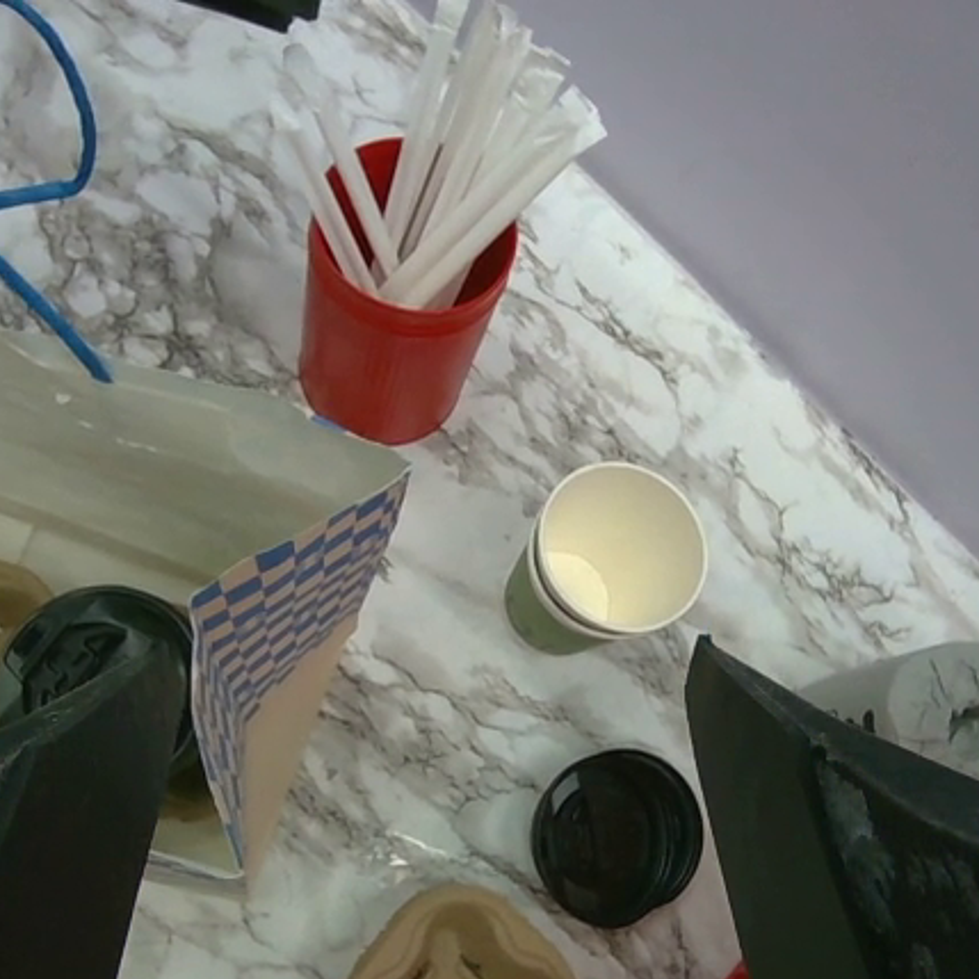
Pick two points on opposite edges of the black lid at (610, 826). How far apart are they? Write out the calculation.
Actual size ≈ 9.0 cm
Endpoints: (575, 766), (659, 907)
Apparent size = √((659 − 575)² + (907 − 766)²) = 164 px
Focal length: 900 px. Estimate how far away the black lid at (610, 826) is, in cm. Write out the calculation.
Depth = focal length × actual size / apparent size = 900 × 9.0 / 164 = 49.4 cm
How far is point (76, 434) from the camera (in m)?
0.318
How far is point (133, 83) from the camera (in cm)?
61.6
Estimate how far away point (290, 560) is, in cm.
26.5
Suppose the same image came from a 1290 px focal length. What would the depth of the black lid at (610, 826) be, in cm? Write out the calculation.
Depth = focal length × actual size / apparent size = 1290 × 9.0 / 164 = 70.8 cm
